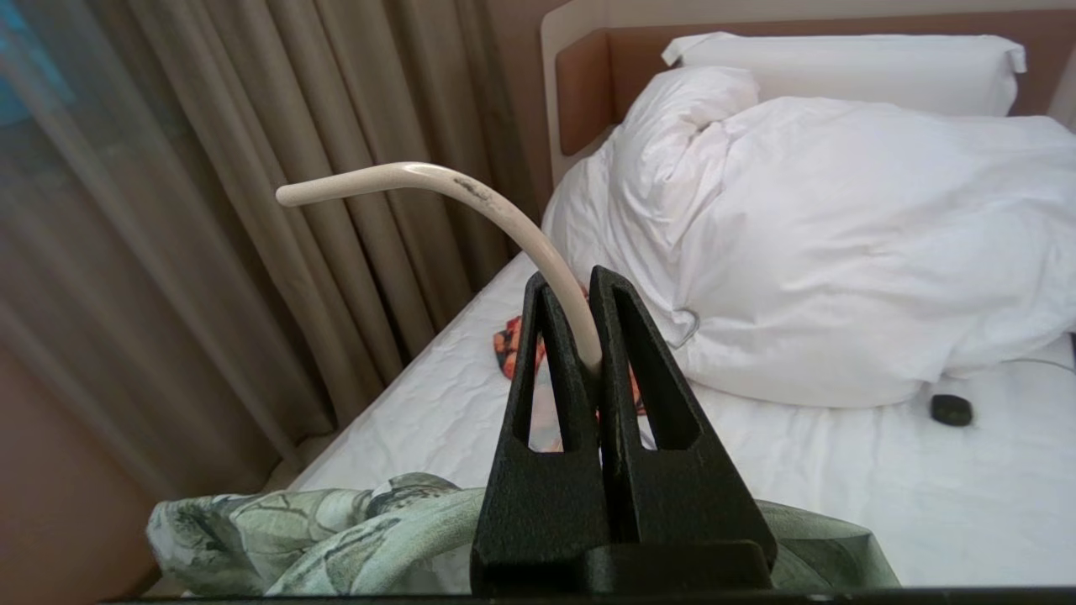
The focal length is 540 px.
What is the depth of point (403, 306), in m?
1.891
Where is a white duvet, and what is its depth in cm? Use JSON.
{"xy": [835, 234], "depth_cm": 89.2}
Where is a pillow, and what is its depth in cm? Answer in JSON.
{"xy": [943, 74], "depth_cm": 112.7}
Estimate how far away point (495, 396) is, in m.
1.118
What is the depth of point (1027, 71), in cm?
121.5
